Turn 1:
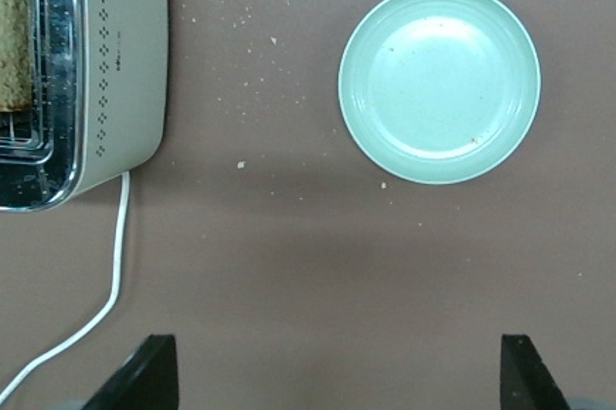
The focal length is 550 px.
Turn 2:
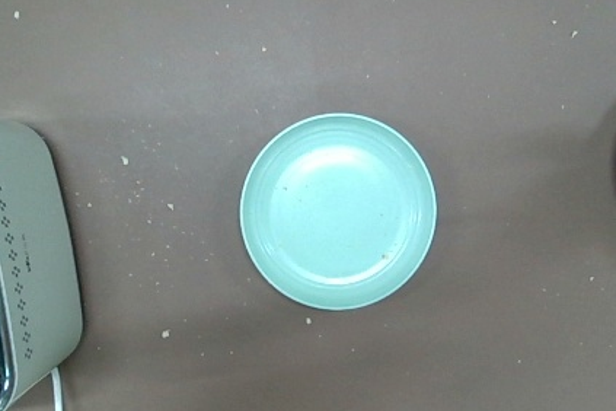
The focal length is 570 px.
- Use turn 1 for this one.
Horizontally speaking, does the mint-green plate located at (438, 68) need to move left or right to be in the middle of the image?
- left
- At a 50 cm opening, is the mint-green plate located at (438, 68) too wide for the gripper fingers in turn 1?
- no
